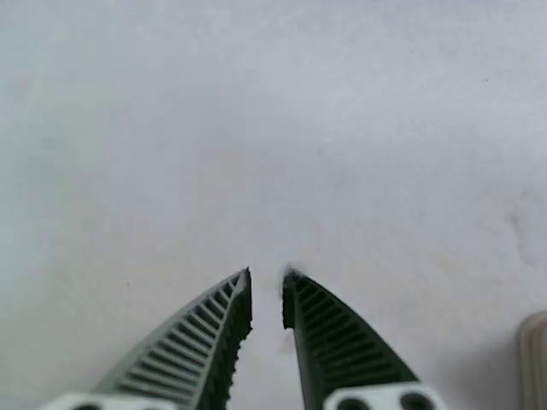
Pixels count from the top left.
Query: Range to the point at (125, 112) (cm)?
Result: about 18.4 cm
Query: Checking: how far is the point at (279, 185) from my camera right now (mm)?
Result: about 177 mm
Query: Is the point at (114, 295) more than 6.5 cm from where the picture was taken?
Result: yes
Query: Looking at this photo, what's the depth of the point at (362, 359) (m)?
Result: about 0.090 m
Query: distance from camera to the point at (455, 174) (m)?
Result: about 0.182 m
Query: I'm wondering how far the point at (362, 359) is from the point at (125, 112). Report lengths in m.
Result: about 0.151 m
